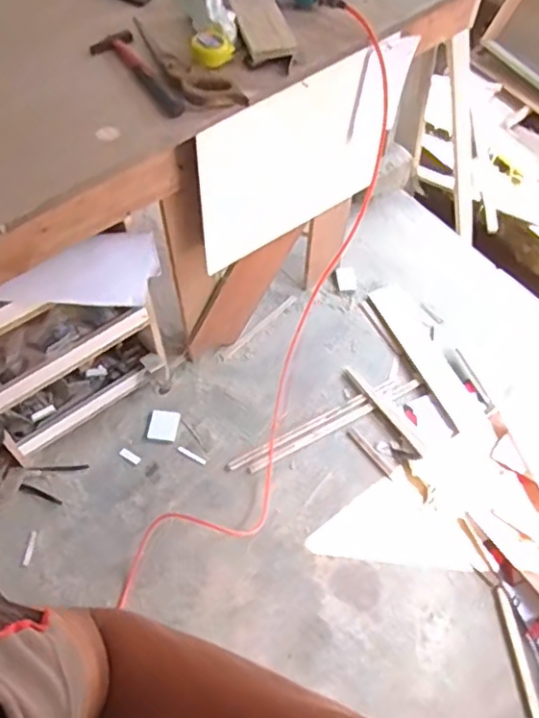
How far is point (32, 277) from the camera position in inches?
48.14

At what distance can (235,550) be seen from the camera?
1574mm

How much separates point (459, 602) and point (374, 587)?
214 millimetres

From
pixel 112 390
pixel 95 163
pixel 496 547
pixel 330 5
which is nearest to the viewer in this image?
pixel 95 163

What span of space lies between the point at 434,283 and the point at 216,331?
0.783 meters

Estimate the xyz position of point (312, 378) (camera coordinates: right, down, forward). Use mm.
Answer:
(128, 58, 1851)

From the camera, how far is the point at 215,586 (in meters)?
1.525

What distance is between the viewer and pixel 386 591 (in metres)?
1.560

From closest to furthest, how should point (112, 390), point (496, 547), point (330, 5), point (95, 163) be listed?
point (95, 163), point (330, 5), point (496, 547), point (112, 390)

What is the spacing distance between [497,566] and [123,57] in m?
1.415

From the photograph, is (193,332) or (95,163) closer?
(95,163)

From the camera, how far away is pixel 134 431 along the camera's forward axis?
1793 millimetres

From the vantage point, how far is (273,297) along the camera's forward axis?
2032 millimetres

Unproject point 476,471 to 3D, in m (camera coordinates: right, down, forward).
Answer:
(0.553, 0.301, 1.653)

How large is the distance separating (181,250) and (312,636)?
953 mm

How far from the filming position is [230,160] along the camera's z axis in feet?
4.323

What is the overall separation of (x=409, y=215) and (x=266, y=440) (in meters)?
1.051

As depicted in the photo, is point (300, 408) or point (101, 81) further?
point (300, 408)

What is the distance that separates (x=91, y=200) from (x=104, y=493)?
85.4cm

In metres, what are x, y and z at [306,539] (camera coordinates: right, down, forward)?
(0.097, 0.469, 1.599)

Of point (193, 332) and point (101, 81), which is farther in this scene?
point (193, 332)

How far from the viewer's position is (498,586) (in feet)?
5.042

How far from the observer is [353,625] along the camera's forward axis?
4.823 feet
